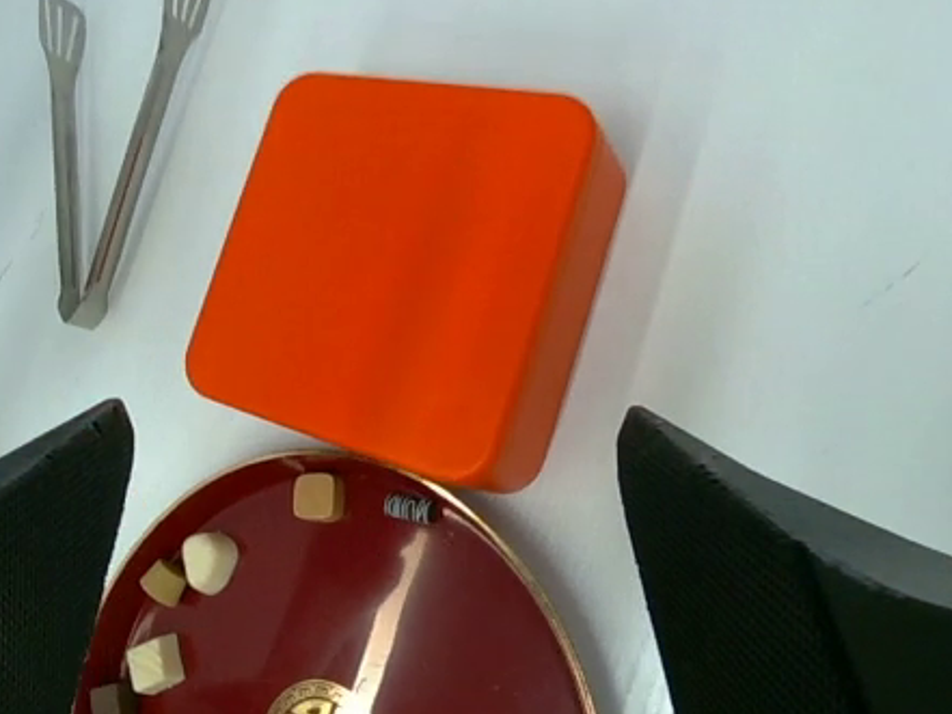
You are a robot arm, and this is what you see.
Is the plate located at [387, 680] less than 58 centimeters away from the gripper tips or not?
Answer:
Yes.
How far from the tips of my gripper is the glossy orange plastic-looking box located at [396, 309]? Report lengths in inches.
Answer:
Roughly 9.6 inches.
